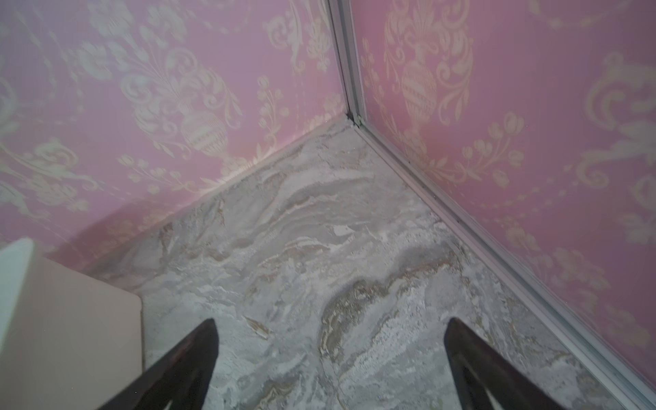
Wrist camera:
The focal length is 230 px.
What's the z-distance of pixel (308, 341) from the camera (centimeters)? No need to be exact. 31 centimeters
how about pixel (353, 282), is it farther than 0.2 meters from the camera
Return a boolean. true
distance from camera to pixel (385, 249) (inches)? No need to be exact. 14 inches
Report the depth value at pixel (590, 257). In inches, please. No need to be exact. 10 inches
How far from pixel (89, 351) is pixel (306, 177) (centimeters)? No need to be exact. 39 centimeters
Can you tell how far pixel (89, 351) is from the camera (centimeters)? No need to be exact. 29 centimeters
